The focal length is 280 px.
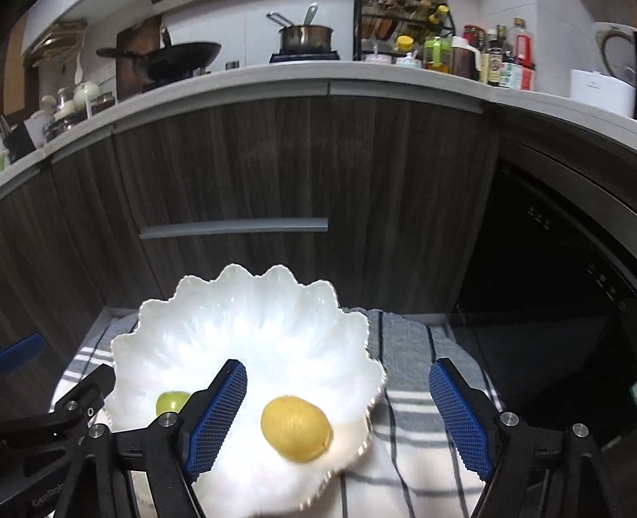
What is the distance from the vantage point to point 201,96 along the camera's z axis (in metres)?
0.523

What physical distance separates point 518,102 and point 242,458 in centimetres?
68.9

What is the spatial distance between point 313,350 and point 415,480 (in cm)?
17.4

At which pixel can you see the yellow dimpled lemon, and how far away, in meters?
(297, 428), 0.182 meters

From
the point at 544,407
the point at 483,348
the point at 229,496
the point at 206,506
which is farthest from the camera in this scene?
the point at 483,348

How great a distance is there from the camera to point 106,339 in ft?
1.055

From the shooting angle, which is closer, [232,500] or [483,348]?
[232,500]

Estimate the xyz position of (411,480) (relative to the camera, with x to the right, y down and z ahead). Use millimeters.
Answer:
(80, 194, 177)

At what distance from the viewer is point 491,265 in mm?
582

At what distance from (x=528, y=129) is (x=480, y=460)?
0.592 meters

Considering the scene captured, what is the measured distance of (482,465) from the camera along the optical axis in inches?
2.04

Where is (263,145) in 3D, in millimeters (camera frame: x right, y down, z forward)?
(-128, -263, 596)

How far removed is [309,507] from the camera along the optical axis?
0.543 feet

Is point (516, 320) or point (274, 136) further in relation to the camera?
point (274, 136)

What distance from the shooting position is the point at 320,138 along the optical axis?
22.93 inches

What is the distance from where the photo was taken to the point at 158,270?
2.658 feet

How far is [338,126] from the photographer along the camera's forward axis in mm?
564

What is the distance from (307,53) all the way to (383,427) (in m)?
0.873
